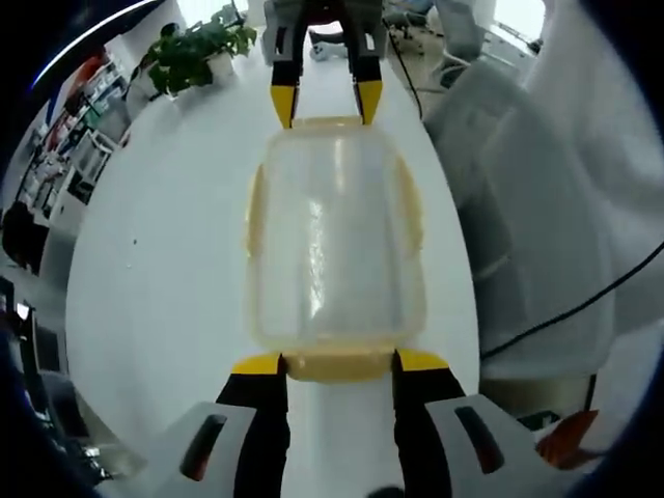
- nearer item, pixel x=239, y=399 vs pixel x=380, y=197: Pixel x=239, y=399
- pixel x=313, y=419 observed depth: 20 cm
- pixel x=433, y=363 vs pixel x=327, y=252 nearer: Pixel x=433, y=363
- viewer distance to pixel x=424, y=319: 23 cm
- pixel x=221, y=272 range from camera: 27 cm
